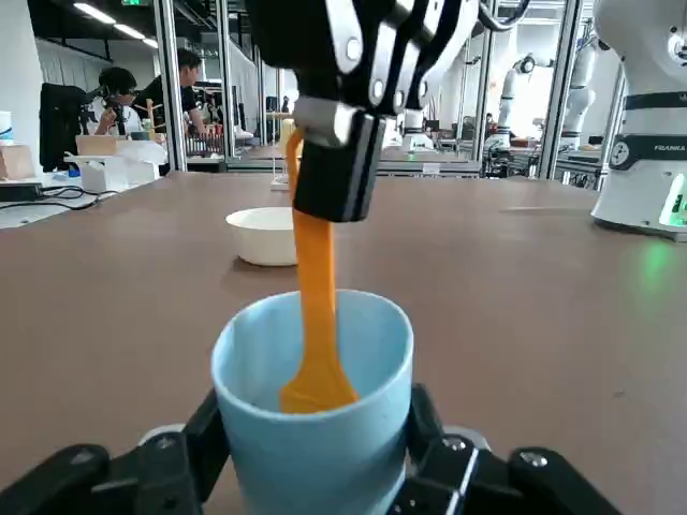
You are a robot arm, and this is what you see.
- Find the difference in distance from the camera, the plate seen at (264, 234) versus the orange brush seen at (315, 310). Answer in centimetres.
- 29.6 cm
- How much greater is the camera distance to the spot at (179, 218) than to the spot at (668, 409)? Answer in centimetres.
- 45.7 cm
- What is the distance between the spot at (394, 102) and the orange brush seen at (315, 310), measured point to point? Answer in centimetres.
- 7.3 cm
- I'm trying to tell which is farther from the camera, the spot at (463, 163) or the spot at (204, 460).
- the spot at (463, 163)
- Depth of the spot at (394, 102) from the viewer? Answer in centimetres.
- 13.2 cm
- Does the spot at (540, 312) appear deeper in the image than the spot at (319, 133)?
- yes
